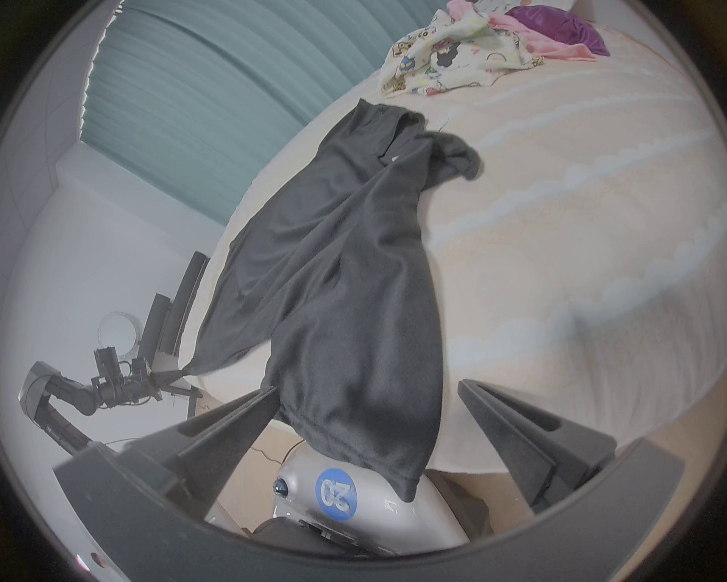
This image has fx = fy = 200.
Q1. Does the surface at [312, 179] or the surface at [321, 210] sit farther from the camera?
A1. From the camera's viewpoint, the farther of the surface at [312, 179] and the surface at [321, 210] is the surface at [312, 179].

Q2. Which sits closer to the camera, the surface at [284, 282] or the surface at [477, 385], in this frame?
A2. Of the two, the surface at [284, 282] and the surface at [477, 385], the one nearest the camera is the surface at [477, 385].

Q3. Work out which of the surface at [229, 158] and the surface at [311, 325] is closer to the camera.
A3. Comparing the surface at [229, 158] and the surface at [311, 325], the smaller distance from the camera belongs to the surface at [311, 325].

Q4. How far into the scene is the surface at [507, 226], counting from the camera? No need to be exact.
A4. The distance between the lens and the surface at [507, 226] is 10 cm.

